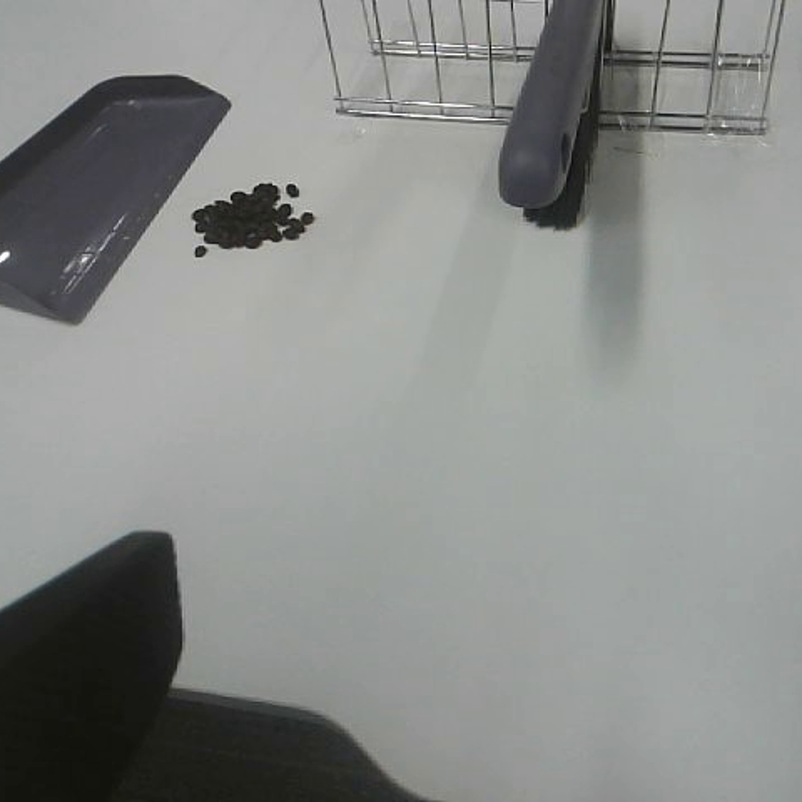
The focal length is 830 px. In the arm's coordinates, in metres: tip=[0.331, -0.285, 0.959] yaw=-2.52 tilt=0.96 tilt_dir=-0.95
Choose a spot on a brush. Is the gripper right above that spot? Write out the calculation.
Brush: pixel (547, 101)
Where the gripper would land: below the image
Gap right in the image ≈ 0.020 m
Gap up in the image ≈ 0.249 m
Image right, in the arm's axes = (cos(yaw), sin(yaw)) = (cos(-2.52), sin(-2.52)) = (-0.813, -0.582)
Image up, in the arm's axes = (-sin(yaw), cos(yaw)) = (0.582, -0.813)
Move = gap right × image right + gap up × image up = 0.020 × (-0.813, -0.582) + 0.249 × (0.582, -0.813) = (0.129, -0.214) m
New position = tip + move = (0.331, -0.285) + (0.129, -0.214) = (0.460, -0.499) m
Distance to move = √(0.129² + (-0.214)²) = 0.250 m
Lined up (within 0.02 m)? 0.250 ≥ 0.02, so no
